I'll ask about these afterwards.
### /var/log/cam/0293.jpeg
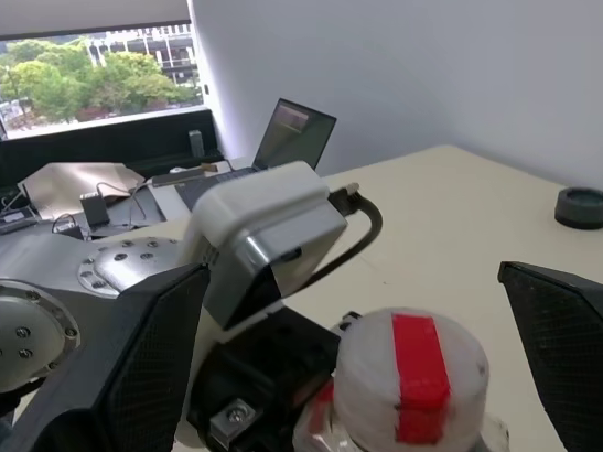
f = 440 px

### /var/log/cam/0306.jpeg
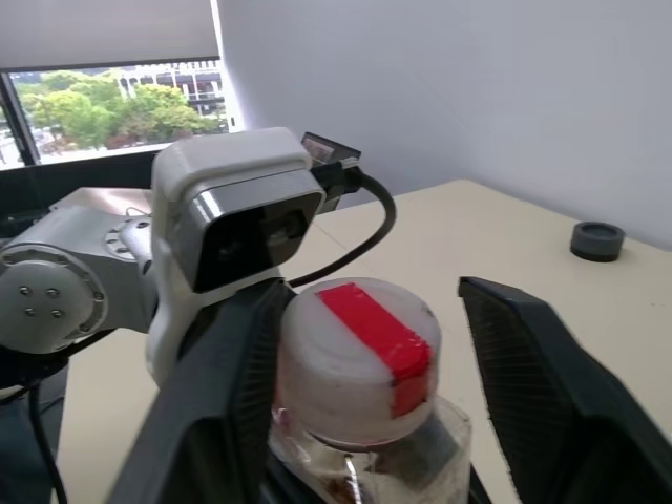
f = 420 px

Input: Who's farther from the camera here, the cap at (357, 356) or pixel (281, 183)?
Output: Pixel (281, 183)
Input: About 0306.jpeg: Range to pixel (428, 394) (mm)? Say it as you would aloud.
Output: Eighty-eight millimetres
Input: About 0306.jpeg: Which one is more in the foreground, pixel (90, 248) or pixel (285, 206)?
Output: Pixel (285, 206)
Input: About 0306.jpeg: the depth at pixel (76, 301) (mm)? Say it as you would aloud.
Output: One hundred ninety-two millimetres
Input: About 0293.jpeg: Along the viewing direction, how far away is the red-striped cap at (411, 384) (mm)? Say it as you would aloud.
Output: Eighty-two millimetres
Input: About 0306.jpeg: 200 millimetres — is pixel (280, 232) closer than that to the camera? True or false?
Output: True
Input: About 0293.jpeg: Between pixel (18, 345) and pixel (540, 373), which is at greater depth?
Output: Pixel (18, 345)
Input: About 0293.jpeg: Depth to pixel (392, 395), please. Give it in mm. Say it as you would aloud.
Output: Eighty-one millimetres
